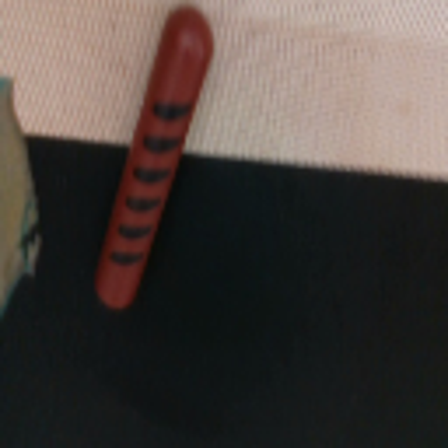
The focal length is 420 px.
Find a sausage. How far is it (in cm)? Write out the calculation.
Position in the image: (155, 159)
Opposite edges: (130, 151), (177, 165)
Apparent span = sqrt((177 - 130)^2 + (165 - 151)^2) = 49 px
Actual span ≈ 1.9 cm
Depth = focal length * actual span / apparent span = 420 * 1.9 / 49 = 16.3 cm
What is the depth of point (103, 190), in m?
0.199
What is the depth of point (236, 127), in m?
0.187
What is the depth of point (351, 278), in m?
0.215
